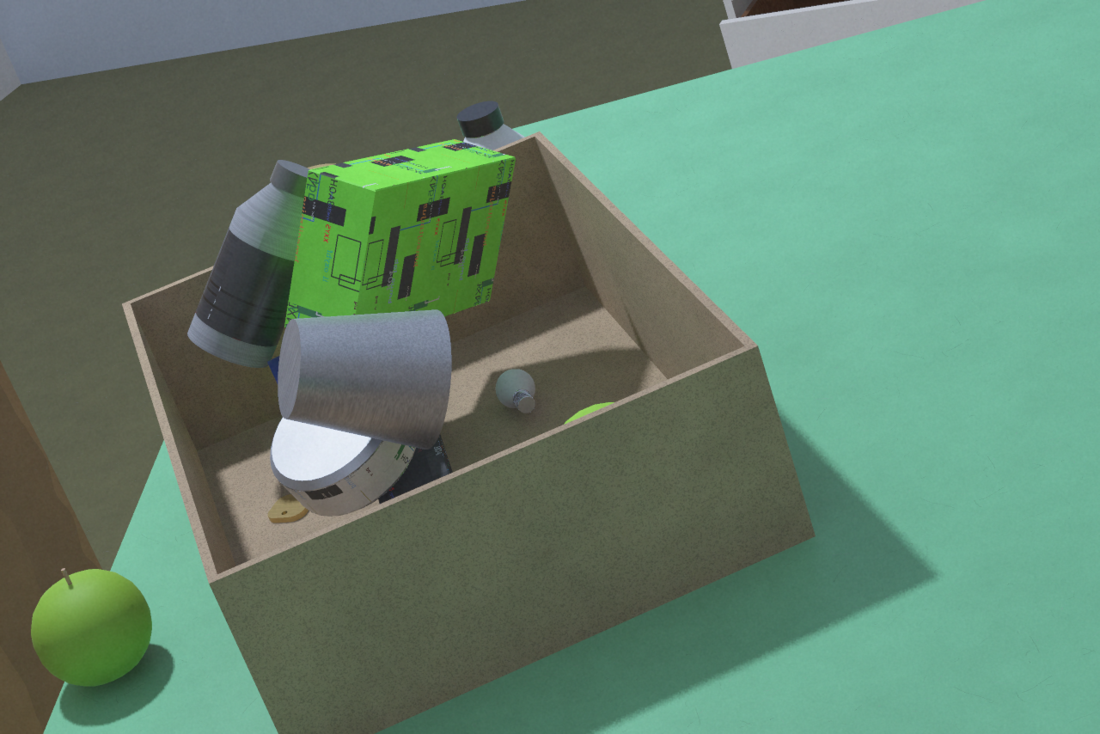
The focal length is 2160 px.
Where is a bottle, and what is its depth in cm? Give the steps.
Location: (253, 273)
Endpoints: (224, 358), (300, 165)
Apparent span = sqrt((300 - 224)^2 + (358 - 165)^2) = 207 px
Actual span: about 12.9 cm
Depth = focal length * actual span / apparent span = 2160 * 12.9 / 207 = 134.6 cm
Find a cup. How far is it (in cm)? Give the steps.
Location: (369, 375)
Endpoints: (278, 379), (450, 379)
Apparent span = 450 - 278 = 172 px
Actual span: about 9.8 cm
Depth = focal length * actual span / apparent span = 2160 * 9.8 / 172 = 123.1 cm
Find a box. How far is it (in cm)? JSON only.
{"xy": [401, 232], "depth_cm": 127.0}
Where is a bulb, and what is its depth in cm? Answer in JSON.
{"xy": [516, 390], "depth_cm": 135.7}
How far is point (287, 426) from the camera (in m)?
1.265
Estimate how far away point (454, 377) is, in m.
1.441
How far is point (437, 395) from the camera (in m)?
1.170
